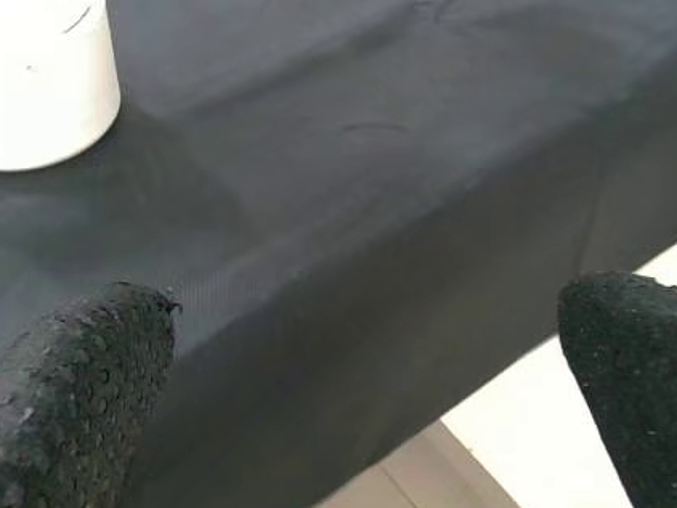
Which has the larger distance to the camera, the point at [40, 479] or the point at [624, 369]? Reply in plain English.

It would be the point at [624, 369].

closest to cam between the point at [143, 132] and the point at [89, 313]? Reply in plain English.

The point at [89, 313], it seems.

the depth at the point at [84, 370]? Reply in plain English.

Approximately 72 mm.

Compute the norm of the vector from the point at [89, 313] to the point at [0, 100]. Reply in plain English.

159 mm

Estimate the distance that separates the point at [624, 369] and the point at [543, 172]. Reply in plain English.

It comes to 198 mm.

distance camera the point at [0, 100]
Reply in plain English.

The depth is 207 mm.

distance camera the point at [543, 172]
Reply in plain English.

Roughly 271 mm from the viewpoint.

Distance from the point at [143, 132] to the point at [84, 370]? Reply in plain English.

Roughly 199 mm.

